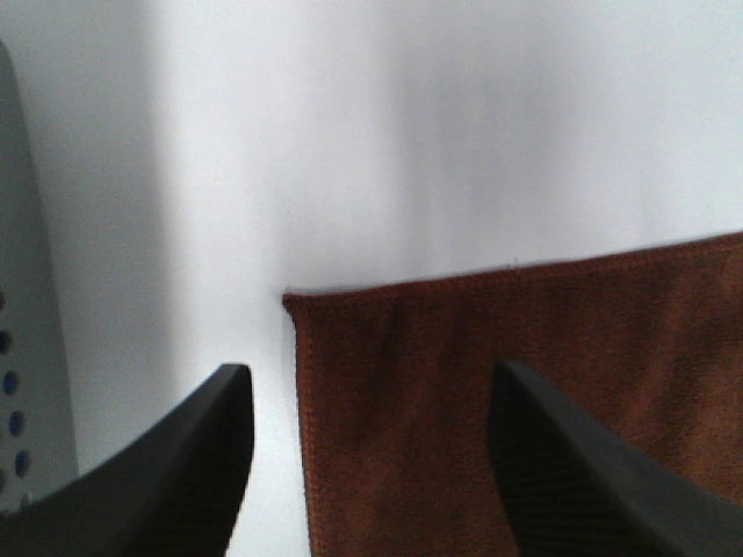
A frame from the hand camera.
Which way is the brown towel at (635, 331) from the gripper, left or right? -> Right, I think.
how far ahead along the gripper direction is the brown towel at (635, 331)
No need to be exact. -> The brown towel at (635, 331) is 5 cm ahead.
